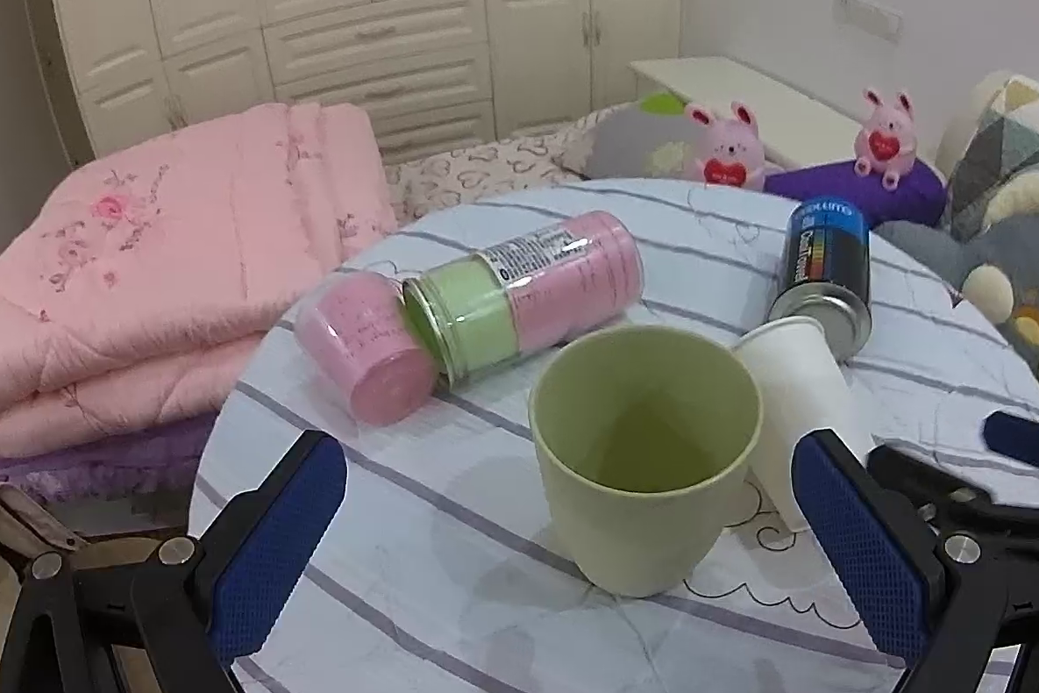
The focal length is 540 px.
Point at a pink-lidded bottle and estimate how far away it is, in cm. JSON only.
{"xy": [487, 309], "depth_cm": 28.4}
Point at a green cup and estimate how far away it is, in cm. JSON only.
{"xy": [647, 420], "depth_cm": 22.4}
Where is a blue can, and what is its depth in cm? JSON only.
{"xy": [822, 285], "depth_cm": 28.7}
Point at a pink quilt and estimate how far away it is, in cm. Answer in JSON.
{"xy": [131, 305], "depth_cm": 59.9}
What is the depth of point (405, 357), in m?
0.27
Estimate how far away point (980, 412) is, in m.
0.27
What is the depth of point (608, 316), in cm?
33.5
